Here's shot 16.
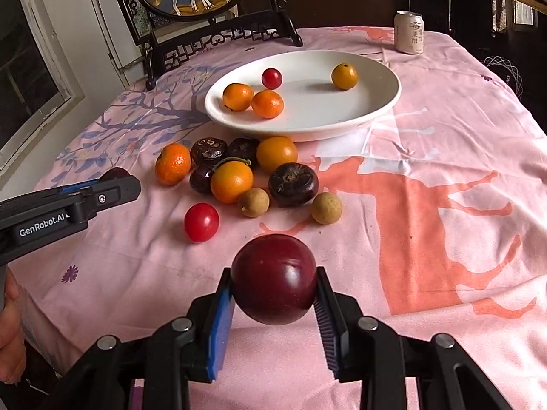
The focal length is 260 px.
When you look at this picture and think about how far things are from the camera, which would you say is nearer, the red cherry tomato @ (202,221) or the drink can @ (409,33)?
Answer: The red cherry tomato, by the look of it.
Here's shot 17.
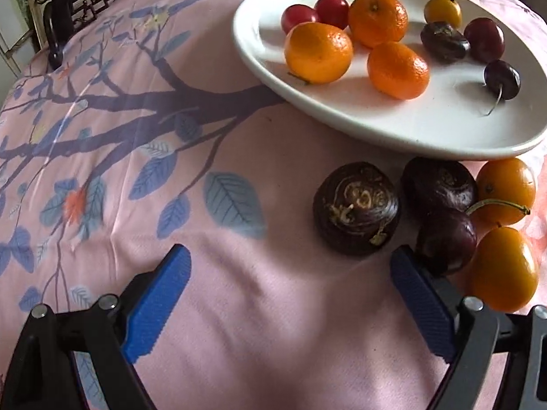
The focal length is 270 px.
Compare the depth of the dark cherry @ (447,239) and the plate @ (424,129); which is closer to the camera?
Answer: The dark cherry, I think.
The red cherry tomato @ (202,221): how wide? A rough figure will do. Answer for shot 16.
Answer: Close to 31 mm.
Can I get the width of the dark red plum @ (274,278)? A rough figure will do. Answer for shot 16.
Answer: My estimate is 35 mm.
